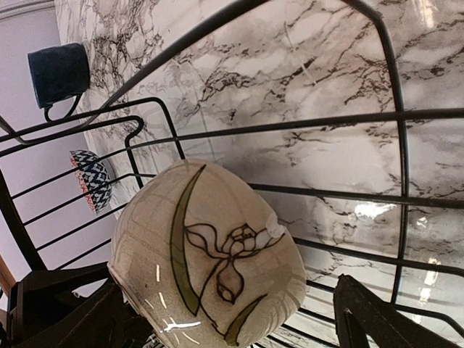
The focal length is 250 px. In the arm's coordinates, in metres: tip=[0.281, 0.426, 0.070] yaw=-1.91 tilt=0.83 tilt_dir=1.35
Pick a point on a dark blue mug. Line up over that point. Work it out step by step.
Dark blue mug: at (60, 72)
Going straight down, the gripper lands at: (229, 298)
Gap right in the image ≈ -0.344 m
Gap up in the image ≈ 0.075 m
Image right, in the arm's axes = (cos(yaw), sin(yaw)) = (cos(-1.91), sin(-1.91)) = (-0.333, -0.943)
Image up, in the arm's axes = (-sin(yaw), cos(yaw)) = (0.943, -0.333)
Move = gap right × image right + gap up × image up = -0.344 × (-0.333, -0.943) + 0.075 × (0.943, -0.333) = (0.185, 0.299) m
Goal = tip + move = (0.281, 0.426) + (0.185, 0.299) = (0.466, 0.725) m
Length of the move = √(0.185² + 0.299²) = 0.352 m
Already lined up (within 0.02 m)? 0.352 ≥ 0.02, so no
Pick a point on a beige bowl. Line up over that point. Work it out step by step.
Beige bowl: at (205, 262)
Going straight down, the gripper lands at: (229, 298)
Gap right in the image ≈ -0.010 m
Gap up in the image ≈ 0.018 m
Image right, in the arm's axes = (cos(yaw), sin(yaw)) = (cos(-1.91), sin(-1.91)) = (-0.333, -0.943)
Image up, in the arm's axes = (-sin(yaw), cos(yaw)) = (0.943, -0.333)
Move = gap right × image right + gap up × image up = -0.010 × (-0.333, -0.943) + 0.018 × (0.943, -0.333) = (0.020, 0.003) m
Goal = tip + move = (0.281, 0.426) + (0.020, 0.003) = (0.301, 0.429) m
Length of the move = √(0.020² + 0.003²) = 0.02022 m
Already lined up (within 0.02 m)? 0.02022 ≥ 0.02, so no
